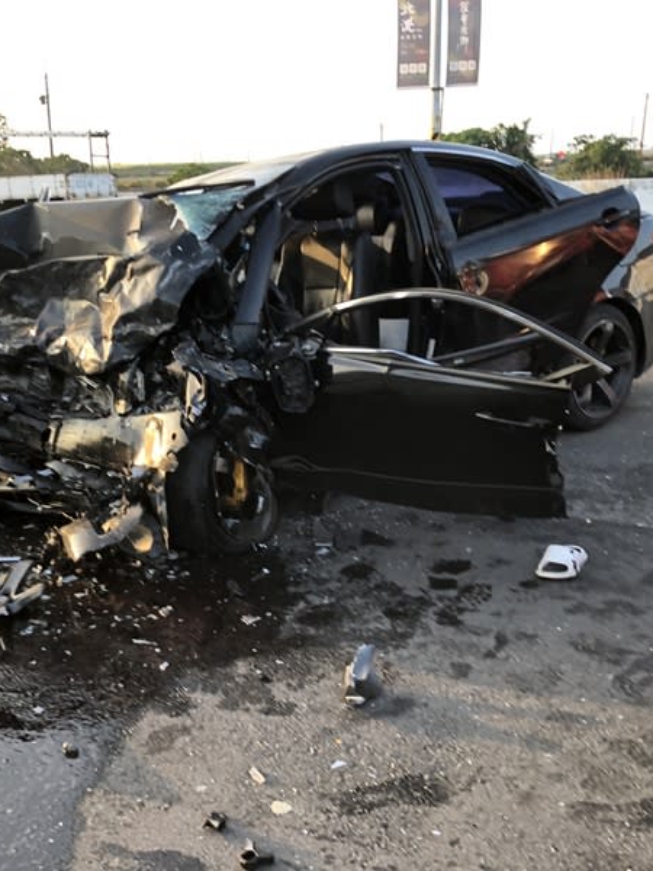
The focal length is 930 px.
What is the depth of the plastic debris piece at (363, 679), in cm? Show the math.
Edge pixels: (360, 645), (363, 706)
Actual span ≈ 20.0 cm
Apparent span = sqrt((363 - 360)^2 + (706 - 645)^2) = 61 px
Depth = focal length * actual span / apparent span = 930 * 20.0 / 61 = 304.9 cm
